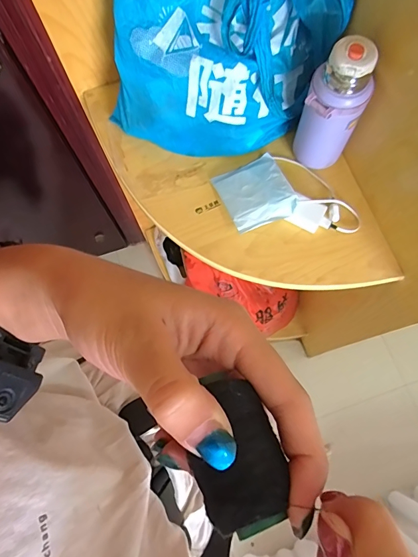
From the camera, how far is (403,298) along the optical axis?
0.621 meters

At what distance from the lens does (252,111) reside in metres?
0.586

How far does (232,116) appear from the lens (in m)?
0.582

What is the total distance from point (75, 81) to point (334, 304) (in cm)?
71.7

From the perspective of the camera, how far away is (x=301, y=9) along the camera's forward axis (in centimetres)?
50.4

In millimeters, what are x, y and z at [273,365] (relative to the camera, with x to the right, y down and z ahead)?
(24, 33, 145)

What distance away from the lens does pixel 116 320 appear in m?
0.145

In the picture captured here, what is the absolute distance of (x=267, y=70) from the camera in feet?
1.791

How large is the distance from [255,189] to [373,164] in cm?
18.1

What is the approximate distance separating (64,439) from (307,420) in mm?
183

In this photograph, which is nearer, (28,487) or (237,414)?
(237,414)

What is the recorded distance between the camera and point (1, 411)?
20.3cm

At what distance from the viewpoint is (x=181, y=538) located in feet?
0.958

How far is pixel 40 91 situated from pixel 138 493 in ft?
2.259

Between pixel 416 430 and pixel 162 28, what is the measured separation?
1.258 m

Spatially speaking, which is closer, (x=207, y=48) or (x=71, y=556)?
(x=71, y=556)

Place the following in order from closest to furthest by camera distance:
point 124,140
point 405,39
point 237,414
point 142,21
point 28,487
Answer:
1. point 237,414
2. point 28,487
3. point 405,39
4. point 142,21
5. point 124,140

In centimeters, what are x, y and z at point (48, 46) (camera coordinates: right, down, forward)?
(-25.0, -36.3, 60.0)

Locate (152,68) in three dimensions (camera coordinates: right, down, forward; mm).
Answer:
(-81, -301, 551)

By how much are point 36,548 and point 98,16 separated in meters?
0.653

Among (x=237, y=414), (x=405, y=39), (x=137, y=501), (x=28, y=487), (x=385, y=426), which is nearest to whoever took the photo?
(x=237, y=414)

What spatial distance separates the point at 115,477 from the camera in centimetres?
25.9

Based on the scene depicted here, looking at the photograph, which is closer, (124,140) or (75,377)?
(75,377)
